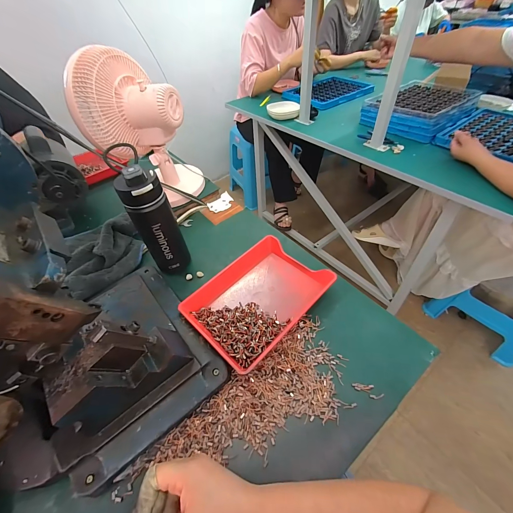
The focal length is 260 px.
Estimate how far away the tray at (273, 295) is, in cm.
48.5
